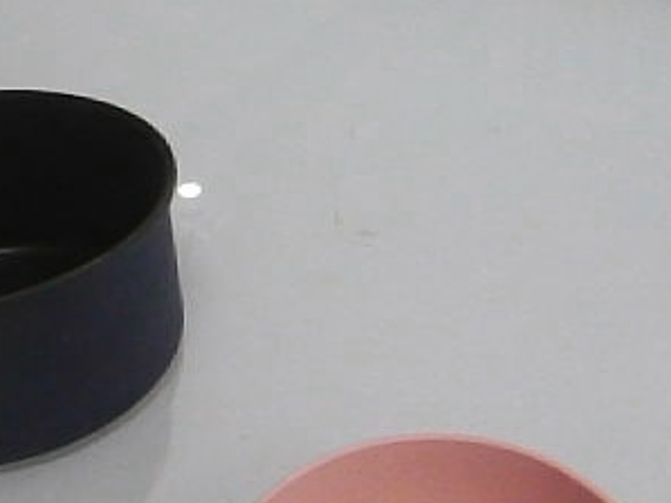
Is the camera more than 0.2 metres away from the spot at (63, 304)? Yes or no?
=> Yes.
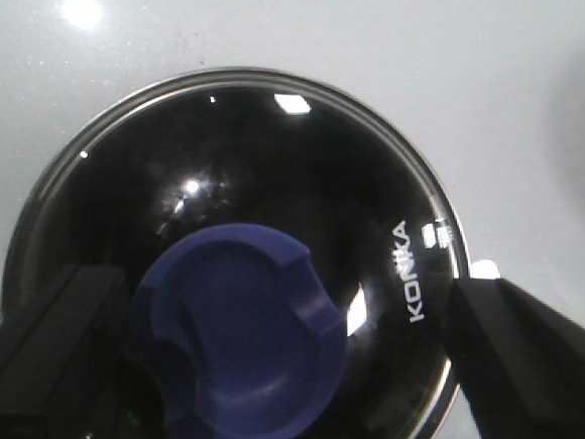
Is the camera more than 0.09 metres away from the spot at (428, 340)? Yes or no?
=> Yes.
